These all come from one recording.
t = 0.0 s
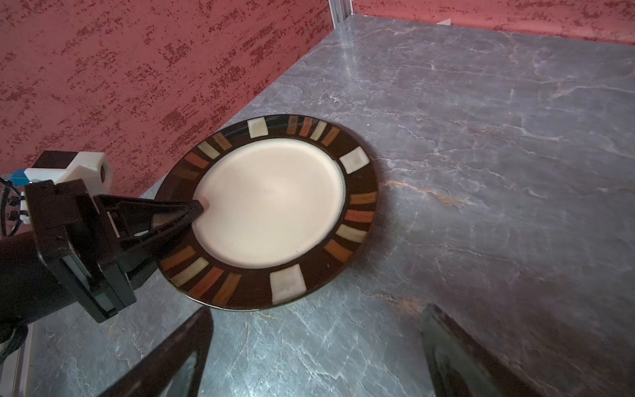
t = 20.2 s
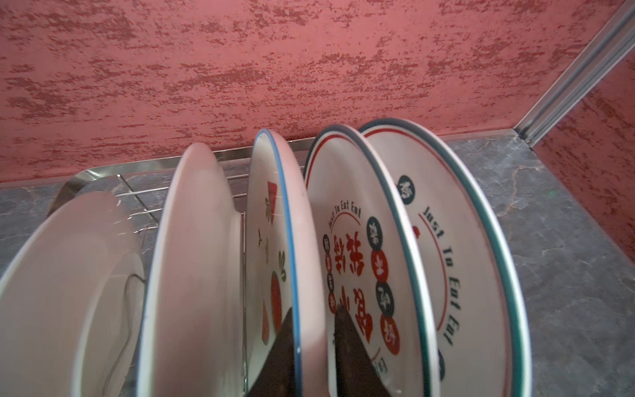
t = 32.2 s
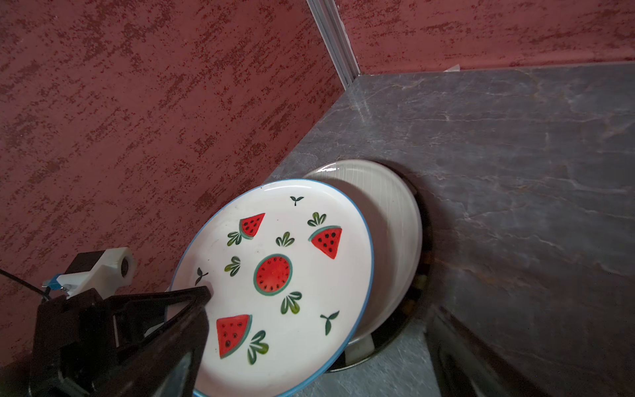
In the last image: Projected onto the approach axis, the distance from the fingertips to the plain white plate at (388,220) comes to 12 centimetres.
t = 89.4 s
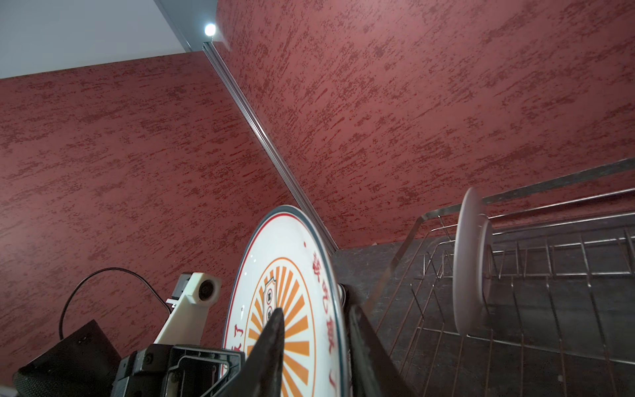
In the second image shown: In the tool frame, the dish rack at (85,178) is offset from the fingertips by 22 centimetres to the left, 0 centimetres up and 14 centimetres forward.
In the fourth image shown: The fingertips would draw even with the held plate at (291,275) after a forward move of 5 centimetres.
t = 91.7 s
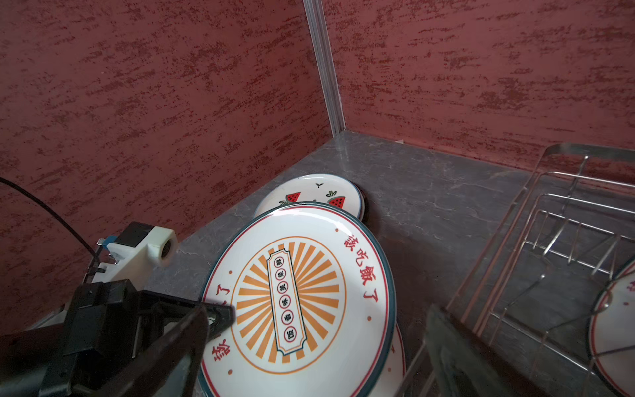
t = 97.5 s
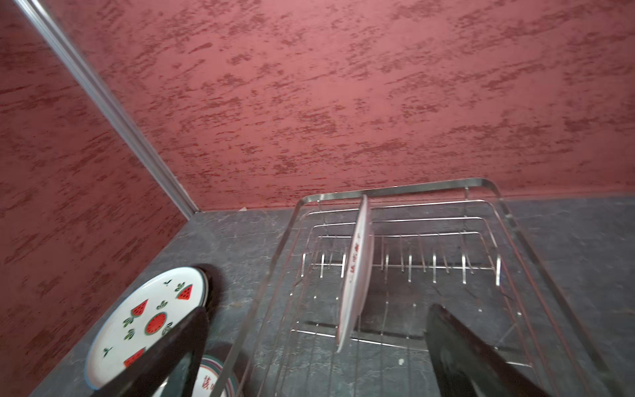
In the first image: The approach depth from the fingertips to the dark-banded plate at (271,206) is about 14 centimetres.
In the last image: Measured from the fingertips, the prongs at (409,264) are 33 centimetres away.
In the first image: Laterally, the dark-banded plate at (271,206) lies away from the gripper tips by 4 centimetres to the left.
